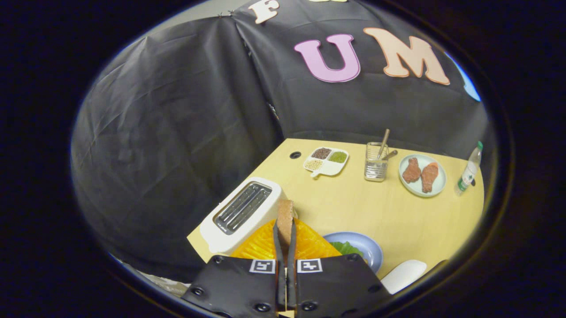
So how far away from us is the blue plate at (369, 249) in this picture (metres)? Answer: Around 0.237 metres.
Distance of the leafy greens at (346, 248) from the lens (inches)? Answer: Maybe 10.2 inches.
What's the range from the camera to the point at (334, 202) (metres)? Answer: It's roughly 0.402 metres from the lens.
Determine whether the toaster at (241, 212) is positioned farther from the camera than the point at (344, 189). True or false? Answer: false
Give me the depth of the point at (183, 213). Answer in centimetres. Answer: Close to 51.7 centimetres.
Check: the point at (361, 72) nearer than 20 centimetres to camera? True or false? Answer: false
